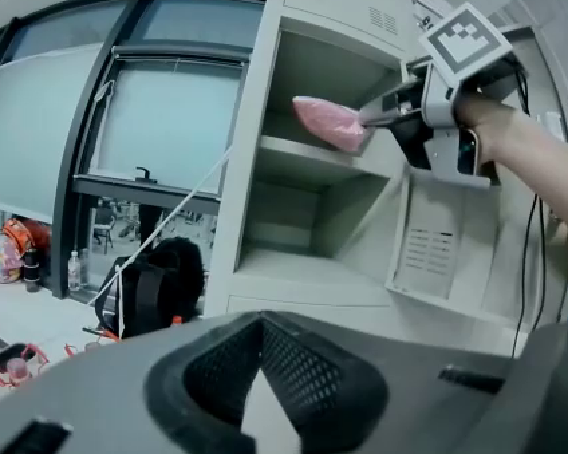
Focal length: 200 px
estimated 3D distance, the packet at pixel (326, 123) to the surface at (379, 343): 27.1 cm.
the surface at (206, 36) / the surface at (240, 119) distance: 127.9 cm.
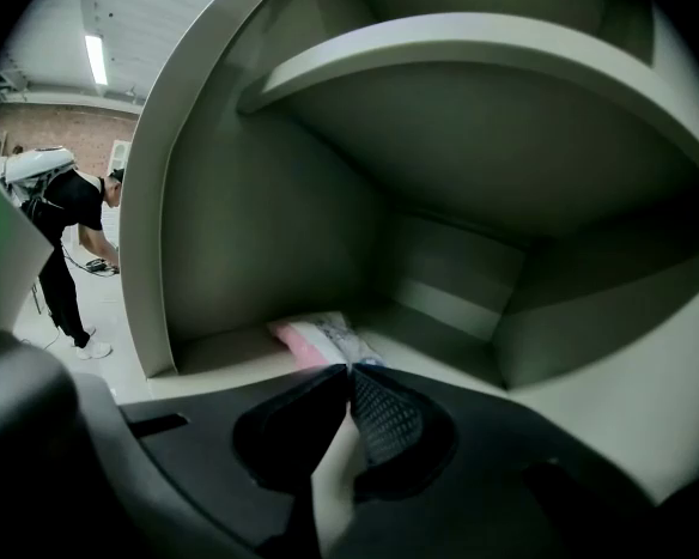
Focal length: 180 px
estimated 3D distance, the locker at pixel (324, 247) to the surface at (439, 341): 23.2 cm.
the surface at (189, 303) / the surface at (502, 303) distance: 45.7 cm.
